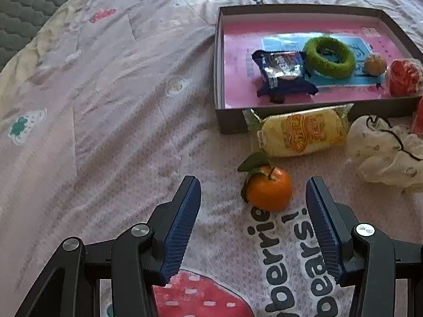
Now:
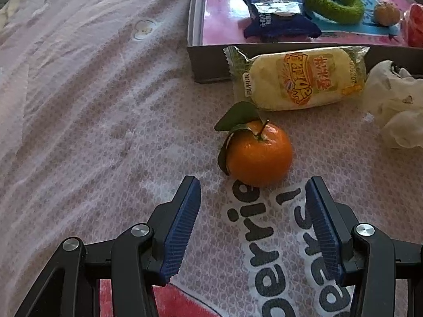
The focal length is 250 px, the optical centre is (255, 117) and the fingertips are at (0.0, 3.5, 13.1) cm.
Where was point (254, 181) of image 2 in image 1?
[265, 207]
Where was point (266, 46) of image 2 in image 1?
[274, 108]
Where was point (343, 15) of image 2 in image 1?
[337, 73]
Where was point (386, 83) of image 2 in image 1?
[362, 135]
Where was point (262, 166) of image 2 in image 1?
[271, 196]
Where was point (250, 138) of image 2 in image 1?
[263, 178]
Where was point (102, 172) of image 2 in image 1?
[154, 201]
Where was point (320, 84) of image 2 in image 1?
[313, 136]
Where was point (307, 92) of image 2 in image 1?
[304, 143]
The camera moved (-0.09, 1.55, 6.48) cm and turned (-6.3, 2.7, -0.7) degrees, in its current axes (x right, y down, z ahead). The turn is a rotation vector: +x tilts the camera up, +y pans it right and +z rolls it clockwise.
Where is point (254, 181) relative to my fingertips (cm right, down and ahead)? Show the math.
Match in image 1: (265, 207)
Lens distortion: small
Without the rotation = (265, 207) rotated by (6.3, -2.7, 0.7) degrees = (252, 177)
Disparity in y = 177 - 181 = -4 px, too small to triangulate
Depth ≈ 13.5 cm
Right of the camera ≈ -0.1 cm
Down from the camera ≈ 3.6 cm
Offset = (right, down, depth) - fingertips = (-0.1, 3.6, 13.5) - (0.0, 3.5, 13.1) = (-0.1, 0.1, 0.4) cm
If I closed now, would that point be between the fingertips? yes
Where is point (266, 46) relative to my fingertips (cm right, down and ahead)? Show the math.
Match in image 1: (274, 108)
Lens distortion: too large to triangulate
Depth ≈ 17.1 cm
Right of the camera ≈ 0.8 cm
Down from the camera ≈ -5.0 cm
Offset = (right, down, depth) - fingertips = (0.8, -5.0, 17.1) - (0.0, 3.5, 13.1) = (0.8, -8.5, 4.0) cm
If I closed now, would that point be between the fingertips? no
